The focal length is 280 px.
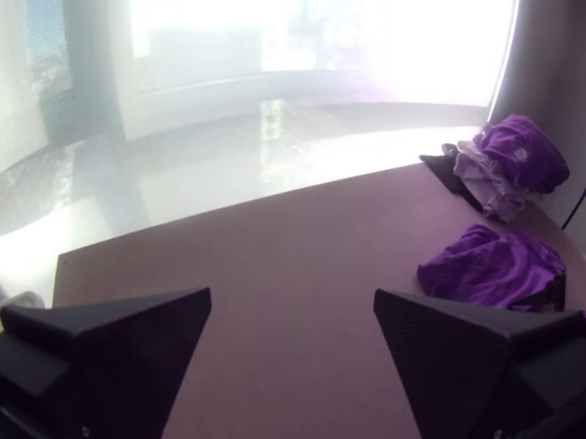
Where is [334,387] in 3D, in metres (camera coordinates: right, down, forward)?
(0.052, 0.205, 0.296)

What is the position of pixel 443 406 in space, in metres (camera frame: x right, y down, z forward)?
(0.042, 0.052, 0.057)

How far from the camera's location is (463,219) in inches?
21.45

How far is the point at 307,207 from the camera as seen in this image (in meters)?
0.541

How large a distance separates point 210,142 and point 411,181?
0.473 m

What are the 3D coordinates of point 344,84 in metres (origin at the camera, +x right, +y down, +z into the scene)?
(0.123, -0.322, 0.605)

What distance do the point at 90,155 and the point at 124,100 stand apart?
0.131 m

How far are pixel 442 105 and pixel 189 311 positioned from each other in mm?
981

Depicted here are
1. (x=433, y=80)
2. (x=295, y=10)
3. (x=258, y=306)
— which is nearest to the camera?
(x=258, y=306)

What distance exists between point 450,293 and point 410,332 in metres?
0.374

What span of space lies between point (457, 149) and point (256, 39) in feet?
2.019

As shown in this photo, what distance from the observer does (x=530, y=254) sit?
0.432 meters

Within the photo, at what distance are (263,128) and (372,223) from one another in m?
0.310

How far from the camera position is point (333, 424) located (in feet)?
0.853

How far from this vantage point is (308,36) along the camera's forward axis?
0.496 metres

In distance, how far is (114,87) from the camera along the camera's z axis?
39.3 cm

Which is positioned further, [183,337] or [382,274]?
[382,274]

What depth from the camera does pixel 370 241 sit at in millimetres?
483

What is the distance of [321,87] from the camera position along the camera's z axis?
1.928ft

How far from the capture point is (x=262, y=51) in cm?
48.4

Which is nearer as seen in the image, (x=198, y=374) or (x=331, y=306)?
(x=198, y=374)

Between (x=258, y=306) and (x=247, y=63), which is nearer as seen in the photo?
(x=258, y=306)

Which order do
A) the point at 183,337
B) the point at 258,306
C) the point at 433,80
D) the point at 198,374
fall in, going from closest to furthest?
the point at 183,337 → the point at 198,374 → the point at 258,306 → the point at 433,80
